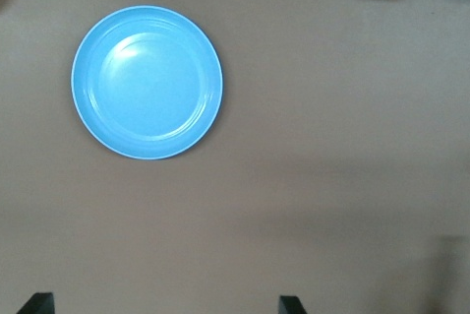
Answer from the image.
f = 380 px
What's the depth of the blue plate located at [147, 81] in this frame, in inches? I'd estimate 20.4 inches.
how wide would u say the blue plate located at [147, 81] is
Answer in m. 0.199 metres wide.
